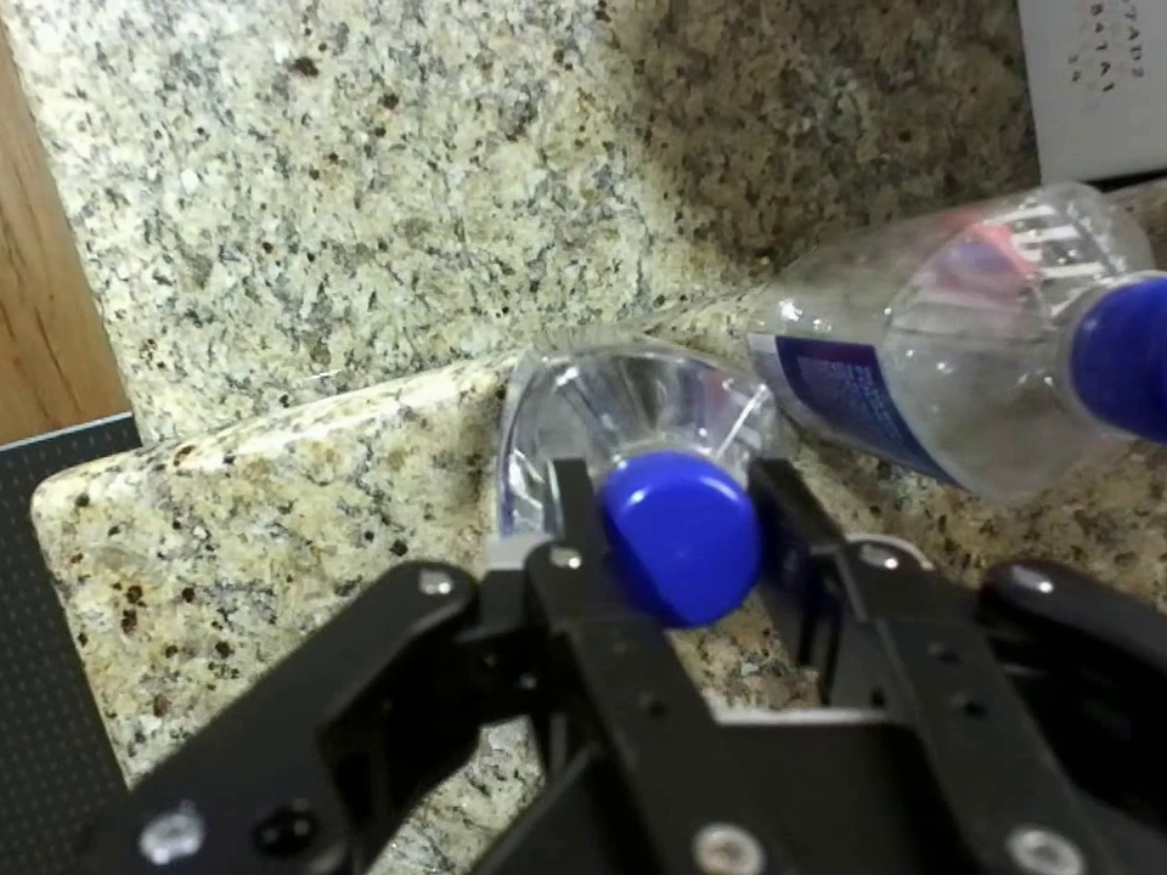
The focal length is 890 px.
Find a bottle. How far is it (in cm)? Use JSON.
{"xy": [980, 342], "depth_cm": 18.3}
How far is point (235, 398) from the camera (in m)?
0.435
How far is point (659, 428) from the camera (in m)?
0.181
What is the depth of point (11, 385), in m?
1.211
